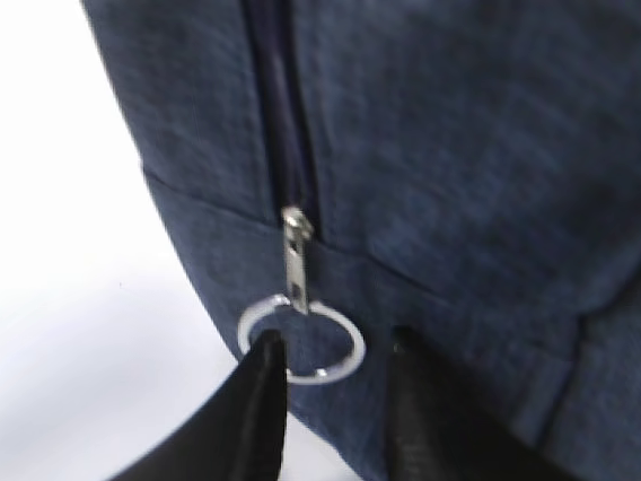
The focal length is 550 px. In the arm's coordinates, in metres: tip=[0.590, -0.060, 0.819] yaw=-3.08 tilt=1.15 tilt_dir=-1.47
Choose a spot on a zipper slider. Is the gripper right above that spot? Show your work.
Zipper slider: pixel (297, 226)
Spot straight below the gripper: (339, 412)
Gap right in the picture ≈ -0.005 m
Gap up in the picture ≈ 0.014 m
Picture right, in the arm's axes = (cos(yaw), sin(yaw)) = (cos(-3.08), sin(-3.08)) = (-0.998, -0.062)
Picture up, in the arm's axes = (-sin(yaw), cos(yaw)) = (0.062, -0.998)
Move = gap right · picture right + gap up · picture up = -0.005 · (-0.998, -0.062) + 0.014 · (0.062, -0.998) = (0.006, -0.014) m
Goal = tip + move = (0.590, -0.060) + (0.006, -0.014) = (0.596, -0.074) m
Length of the move = √(0.006² + (-0.014)²) = 0.015 m
Lined up (within 0.02 m)? 0.015 < 0.02, so yes
